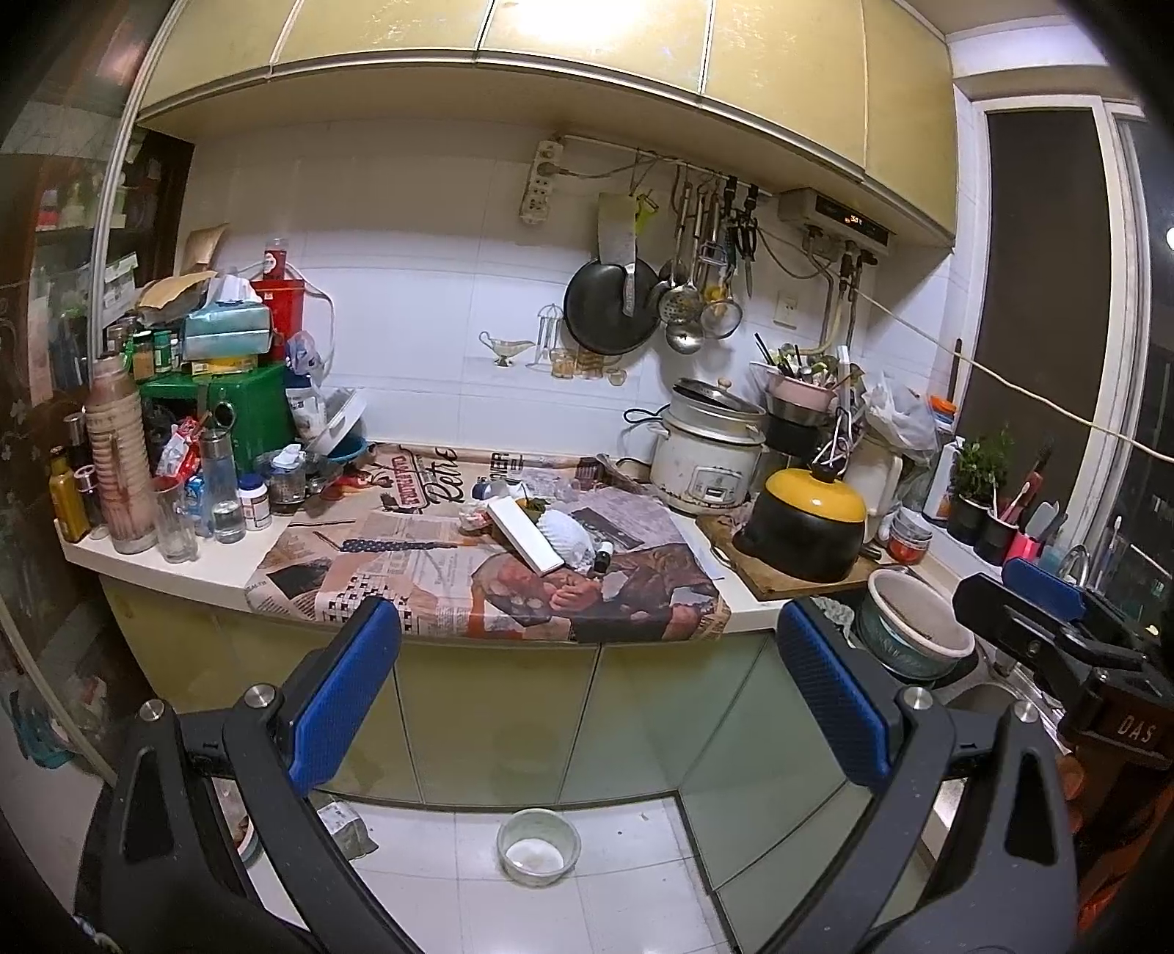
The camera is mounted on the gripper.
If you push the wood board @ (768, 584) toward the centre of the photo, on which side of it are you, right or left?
right
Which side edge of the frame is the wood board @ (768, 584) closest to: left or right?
right
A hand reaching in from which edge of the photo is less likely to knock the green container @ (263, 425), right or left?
right
